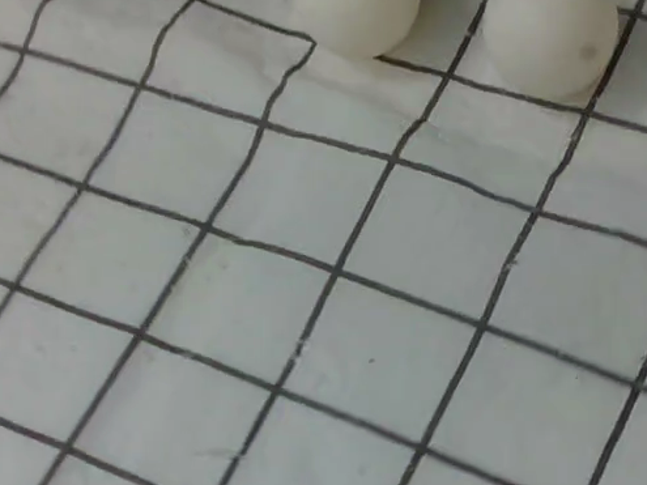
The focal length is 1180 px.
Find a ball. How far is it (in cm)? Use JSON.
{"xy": [550, 18], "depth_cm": 35.6}
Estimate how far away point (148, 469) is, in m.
0.344
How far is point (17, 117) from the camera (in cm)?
40.4
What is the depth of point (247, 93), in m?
0.392
